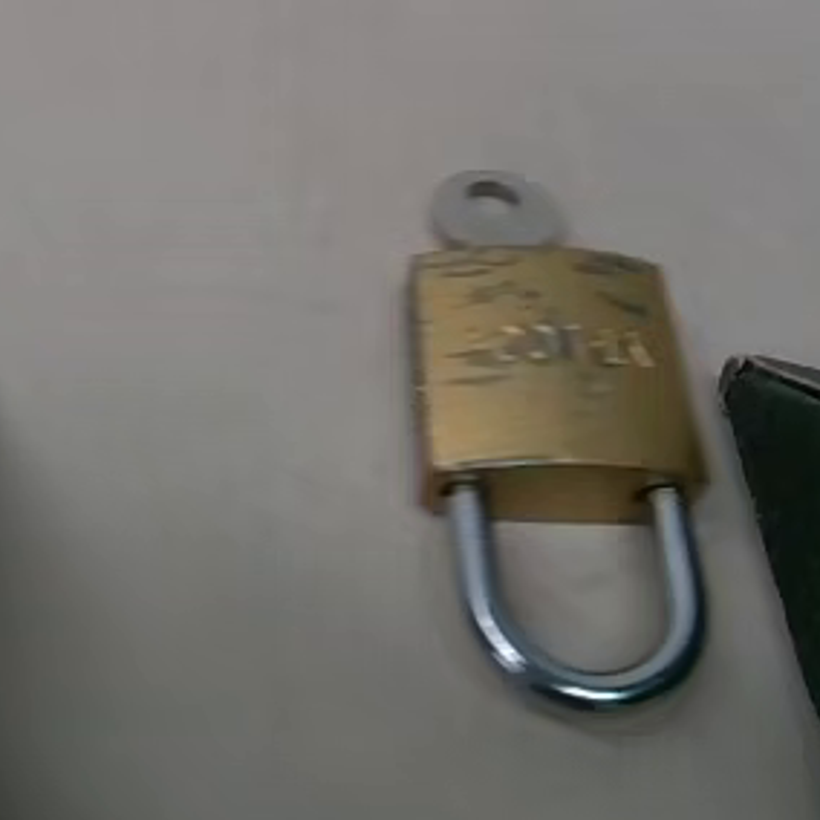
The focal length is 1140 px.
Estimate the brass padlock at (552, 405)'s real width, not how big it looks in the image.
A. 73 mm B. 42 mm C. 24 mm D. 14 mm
C. 24 mm
